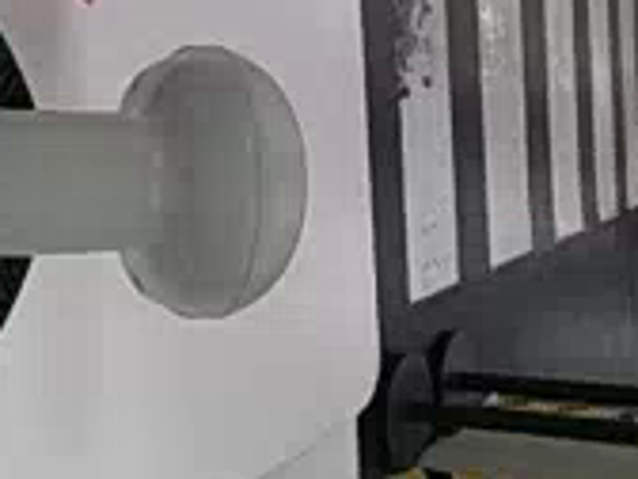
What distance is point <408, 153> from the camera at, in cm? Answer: 250.3 cm
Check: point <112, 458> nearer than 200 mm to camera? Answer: no
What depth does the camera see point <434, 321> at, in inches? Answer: 105.7 in
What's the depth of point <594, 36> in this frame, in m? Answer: 4.731 m
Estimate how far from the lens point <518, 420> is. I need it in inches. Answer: 87.9 in
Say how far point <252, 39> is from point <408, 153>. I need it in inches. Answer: 80.9 in
